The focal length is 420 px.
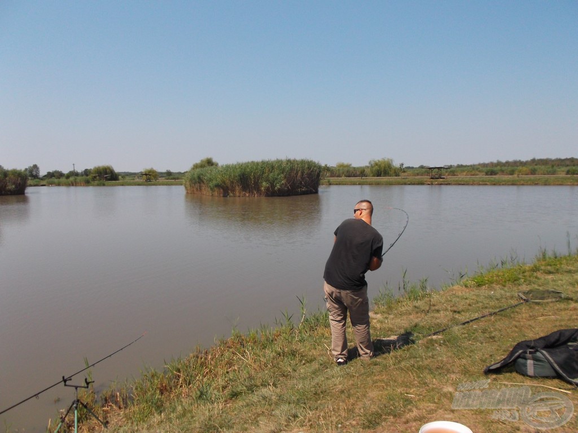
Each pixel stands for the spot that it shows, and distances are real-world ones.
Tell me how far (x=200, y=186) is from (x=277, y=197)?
33.5 feet

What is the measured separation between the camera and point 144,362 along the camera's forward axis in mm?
5516

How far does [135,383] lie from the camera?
4.96 m

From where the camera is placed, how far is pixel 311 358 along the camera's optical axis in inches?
187

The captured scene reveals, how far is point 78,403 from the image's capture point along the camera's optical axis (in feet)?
13.5

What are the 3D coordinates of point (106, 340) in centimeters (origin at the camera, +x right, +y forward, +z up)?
(-277, 631, -189)

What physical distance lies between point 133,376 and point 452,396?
3.78 m

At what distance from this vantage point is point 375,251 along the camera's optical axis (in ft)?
14.1

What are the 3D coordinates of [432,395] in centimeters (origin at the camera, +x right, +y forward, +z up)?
(117, 339, -146)

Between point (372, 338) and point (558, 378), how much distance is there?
6.99 ft

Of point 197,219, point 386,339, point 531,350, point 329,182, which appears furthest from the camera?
point 329,182

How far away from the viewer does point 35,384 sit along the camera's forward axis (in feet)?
16.7

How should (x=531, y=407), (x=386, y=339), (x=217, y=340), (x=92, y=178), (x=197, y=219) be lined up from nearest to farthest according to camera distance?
1. (x=531, y=407)
2. (x=386, y=339)
3. (x=217, y=340)
4. (x=197, y=219)
5. (x=92, y=178)

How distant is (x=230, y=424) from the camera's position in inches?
138

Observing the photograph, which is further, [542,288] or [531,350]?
[542,288]

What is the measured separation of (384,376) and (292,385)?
2.91 feet

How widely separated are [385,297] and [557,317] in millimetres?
2689

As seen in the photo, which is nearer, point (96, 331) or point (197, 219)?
point (96, 331)

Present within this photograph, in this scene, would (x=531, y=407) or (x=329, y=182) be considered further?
(x=329, y=182)

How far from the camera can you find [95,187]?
62031 millimetres

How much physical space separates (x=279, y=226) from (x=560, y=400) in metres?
14.0

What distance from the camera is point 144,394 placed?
178 inches

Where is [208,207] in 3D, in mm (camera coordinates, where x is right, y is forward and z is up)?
(-5107, 26219, 587)
